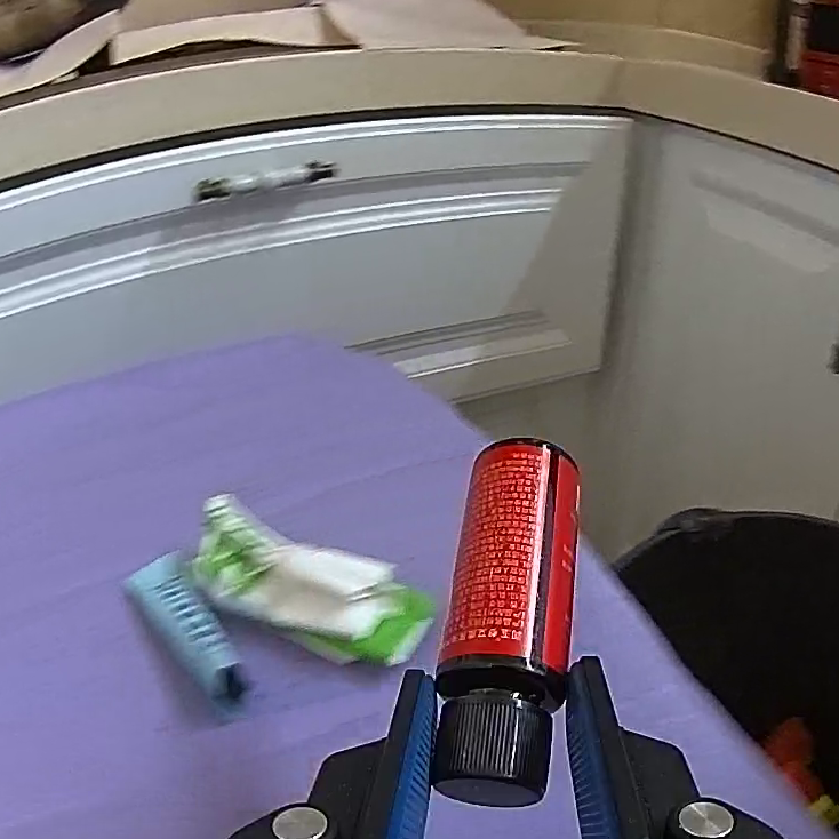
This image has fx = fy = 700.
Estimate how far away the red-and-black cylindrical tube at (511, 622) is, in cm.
12.3
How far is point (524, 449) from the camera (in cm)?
14.3
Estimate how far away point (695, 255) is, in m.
0.684
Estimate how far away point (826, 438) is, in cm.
61.2
